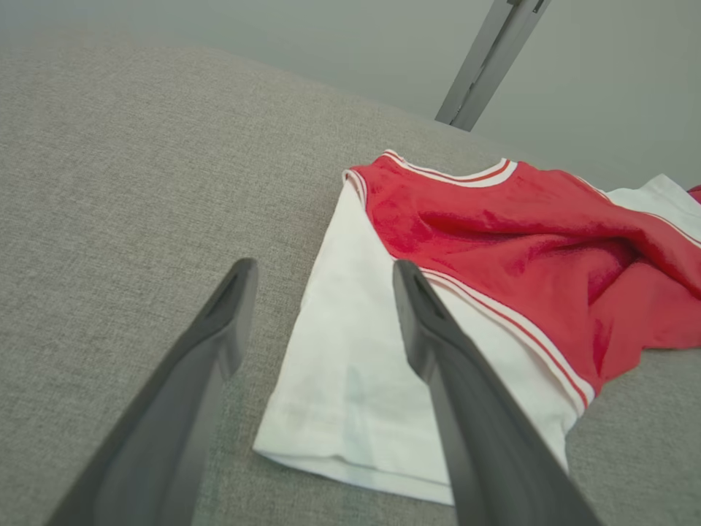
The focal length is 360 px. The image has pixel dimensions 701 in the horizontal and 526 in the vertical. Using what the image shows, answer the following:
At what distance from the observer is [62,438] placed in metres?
0.108

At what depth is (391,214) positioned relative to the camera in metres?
0.205

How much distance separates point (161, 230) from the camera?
0.166 metres

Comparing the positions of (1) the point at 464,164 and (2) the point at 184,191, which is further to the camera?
(1) the point at 464,164

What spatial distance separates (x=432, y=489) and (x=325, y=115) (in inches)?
10.59

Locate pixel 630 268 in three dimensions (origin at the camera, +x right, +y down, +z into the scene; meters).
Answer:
(0.182, 0.003, 0.245)

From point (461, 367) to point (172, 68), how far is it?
1.077ft

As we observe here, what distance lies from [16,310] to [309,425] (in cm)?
12.3

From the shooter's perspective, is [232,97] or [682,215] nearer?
[232,97]

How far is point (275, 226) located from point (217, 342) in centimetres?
12.2

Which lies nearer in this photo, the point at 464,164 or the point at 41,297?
the point at 41,297

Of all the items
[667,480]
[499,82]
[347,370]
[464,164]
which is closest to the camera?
[347,370]

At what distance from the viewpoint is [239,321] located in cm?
8.4

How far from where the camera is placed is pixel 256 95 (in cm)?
28.7

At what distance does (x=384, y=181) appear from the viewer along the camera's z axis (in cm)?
21.2

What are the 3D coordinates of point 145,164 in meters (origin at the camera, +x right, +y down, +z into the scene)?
(-0.118, -0.057, 0.191)

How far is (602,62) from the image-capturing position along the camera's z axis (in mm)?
597

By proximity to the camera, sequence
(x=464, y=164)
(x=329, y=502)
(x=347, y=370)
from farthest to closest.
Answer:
1. (x=464, y=164)
2. (x=347, y=370)
3. (x=329, y=502)

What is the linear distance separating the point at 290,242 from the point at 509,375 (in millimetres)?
121

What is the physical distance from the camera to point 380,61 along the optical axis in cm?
60.9

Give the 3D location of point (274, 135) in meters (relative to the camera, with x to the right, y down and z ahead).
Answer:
(-0.055, -0.092, 0.249)

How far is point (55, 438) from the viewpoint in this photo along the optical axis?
0.107 metres

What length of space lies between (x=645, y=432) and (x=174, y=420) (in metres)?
0.221
